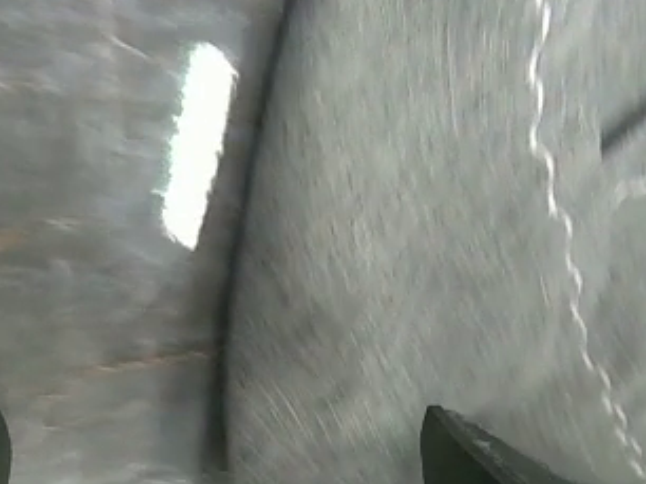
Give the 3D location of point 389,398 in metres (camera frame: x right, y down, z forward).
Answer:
(0.017, 0.042, 0.221)

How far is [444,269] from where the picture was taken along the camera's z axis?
224 mm

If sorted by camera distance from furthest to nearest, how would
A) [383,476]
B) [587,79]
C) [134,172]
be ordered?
[587,79] > [383,476] > [134,172]

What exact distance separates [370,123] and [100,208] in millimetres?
68

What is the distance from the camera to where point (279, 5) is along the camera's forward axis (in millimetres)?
165

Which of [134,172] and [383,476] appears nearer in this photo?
[134,172]

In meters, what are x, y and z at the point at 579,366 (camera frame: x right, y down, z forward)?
(0.086, 0.043, 0.288)

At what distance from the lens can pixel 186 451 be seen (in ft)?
0.59

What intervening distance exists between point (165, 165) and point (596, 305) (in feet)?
0.60

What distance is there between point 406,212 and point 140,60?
3.30 inches

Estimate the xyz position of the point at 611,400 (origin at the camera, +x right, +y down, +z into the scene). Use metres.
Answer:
(0.104, 0.058, 0.311)

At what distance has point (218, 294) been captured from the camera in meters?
0.17

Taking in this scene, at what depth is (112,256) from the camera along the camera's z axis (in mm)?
154

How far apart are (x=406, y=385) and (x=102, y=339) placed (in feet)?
0.31

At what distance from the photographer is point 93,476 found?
0.17m

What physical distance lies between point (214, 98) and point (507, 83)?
0.09m

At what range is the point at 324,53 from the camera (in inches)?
6.82

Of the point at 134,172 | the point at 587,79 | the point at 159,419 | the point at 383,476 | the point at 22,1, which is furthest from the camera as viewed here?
the point at 587,79

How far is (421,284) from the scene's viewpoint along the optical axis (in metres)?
0.22

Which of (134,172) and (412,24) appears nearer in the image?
(134,172)

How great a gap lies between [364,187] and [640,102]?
0.12m

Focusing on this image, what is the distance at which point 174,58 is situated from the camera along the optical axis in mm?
152
